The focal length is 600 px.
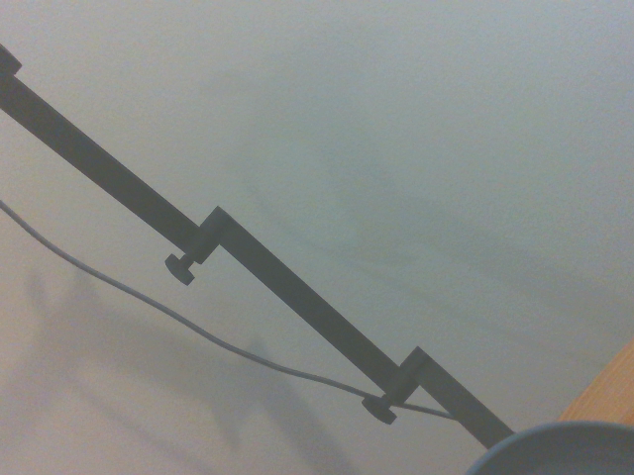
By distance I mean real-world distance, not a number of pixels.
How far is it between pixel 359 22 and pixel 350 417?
0.446 meters

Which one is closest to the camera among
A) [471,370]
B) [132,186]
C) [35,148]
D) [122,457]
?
[132,186]

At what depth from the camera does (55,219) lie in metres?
0.614

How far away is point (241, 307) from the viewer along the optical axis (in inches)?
26.10

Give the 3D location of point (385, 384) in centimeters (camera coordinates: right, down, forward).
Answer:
(6.4, 12.6, 54.2)

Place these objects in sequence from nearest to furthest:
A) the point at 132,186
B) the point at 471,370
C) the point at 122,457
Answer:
the point at 132,186 → the point at 122,457 → the point at 471,370

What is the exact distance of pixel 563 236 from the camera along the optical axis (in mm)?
719

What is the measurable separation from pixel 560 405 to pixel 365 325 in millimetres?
280

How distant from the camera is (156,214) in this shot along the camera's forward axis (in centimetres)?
53.2

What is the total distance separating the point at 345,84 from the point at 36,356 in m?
0.436

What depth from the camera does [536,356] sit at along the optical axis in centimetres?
74.1

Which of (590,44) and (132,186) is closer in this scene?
(132,186)

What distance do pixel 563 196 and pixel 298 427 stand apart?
41.3 cm

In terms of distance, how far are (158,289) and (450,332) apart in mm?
340

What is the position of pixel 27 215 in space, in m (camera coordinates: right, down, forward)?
(-0.289, -0.030, 0.609)

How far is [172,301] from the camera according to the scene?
64.8 centimetres

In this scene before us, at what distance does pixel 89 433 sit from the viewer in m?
0.658

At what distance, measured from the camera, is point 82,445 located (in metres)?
0.658

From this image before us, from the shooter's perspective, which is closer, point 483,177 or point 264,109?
point 264,109

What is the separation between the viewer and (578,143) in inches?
27.73

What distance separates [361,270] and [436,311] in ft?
0.346

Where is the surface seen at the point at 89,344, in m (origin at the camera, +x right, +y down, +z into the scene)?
(-0.239, 0.106, 0.642)
